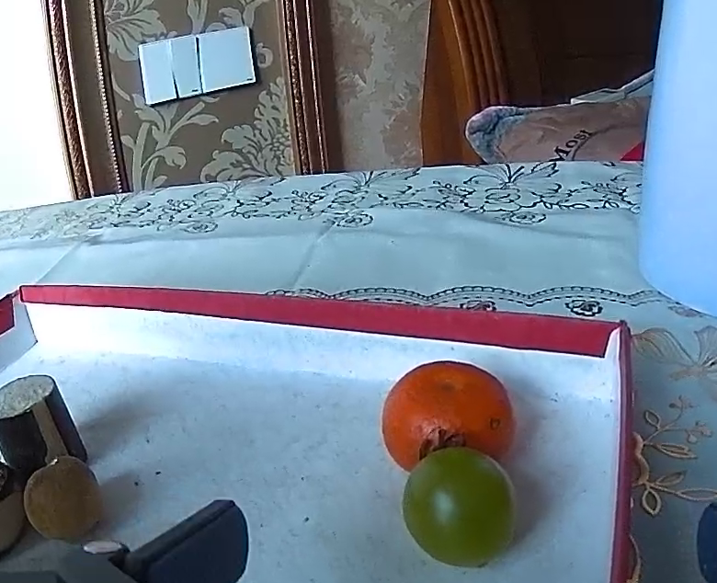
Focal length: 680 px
camera range to the spot at pixel <581, 137> (centimeters) = 101.4
distance from the spot at pixel <520, 459> to the spot at pixel <418, 103> (centimeters) = 111.7
camera proximity the spot at pixel <413, 18> vs the spot at pixel <131, 314> = spot at pixel <131, 314>
the spot at pixel <208, 162> depth from viewpoint (centimeters) = 102.5
the spot at pixel <409, 3> depth (from camera) (centimeters) = 119.5
distant one of the spot at pixel <418, 103>, the spot at pixel <520, 459> = spot at pixel <418, 103>
straight-line distance the spot at pixel <581, 137> to the spot at pixel <409, 3> (centimeters) = 43.1
